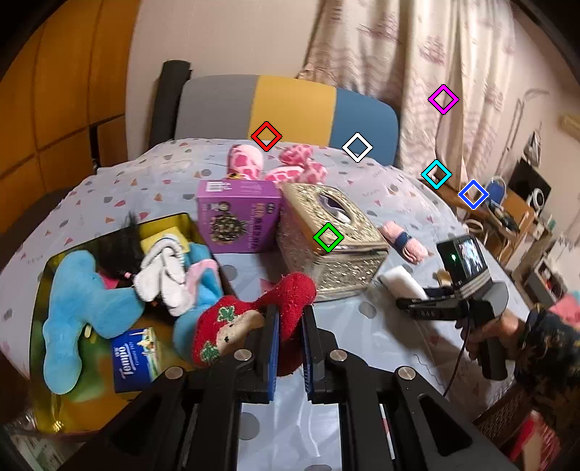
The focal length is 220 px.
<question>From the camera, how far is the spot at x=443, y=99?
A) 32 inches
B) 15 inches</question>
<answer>A)</answer>
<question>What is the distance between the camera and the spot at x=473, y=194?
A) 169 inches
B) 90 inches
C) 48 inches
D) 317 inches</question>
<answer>C)</answer>
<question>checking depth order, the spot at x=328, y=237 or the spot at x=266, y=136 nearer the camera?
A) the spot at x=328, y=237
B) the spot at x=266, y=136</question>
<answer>A)</answer>
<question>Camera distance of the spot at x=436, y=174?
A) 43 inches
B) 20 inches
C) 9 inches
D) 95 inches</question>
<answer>A)</answer>
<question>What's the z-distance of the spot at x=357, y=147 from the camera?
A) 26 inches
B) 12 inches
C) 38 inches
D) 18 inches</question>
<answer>C)</answer>
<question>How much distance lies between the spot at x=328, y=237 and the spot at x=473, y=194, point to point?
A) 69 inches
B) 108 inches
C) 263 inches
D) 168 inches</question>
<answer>A)</answer>
